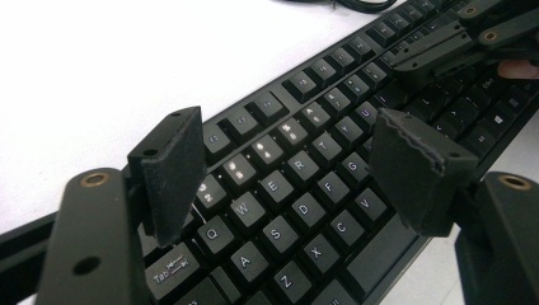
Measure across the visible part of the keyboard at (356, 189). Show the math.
Physical size ≈ 12.7 cm
Endpoints: (247, 98), (424, 246)
Apparent size = √((424 - 247)² + (246 - 98)²) = 231 px
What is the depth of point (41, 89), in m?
0.171
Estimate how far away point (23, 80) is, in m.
0.172
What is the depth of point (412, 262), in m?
0.147
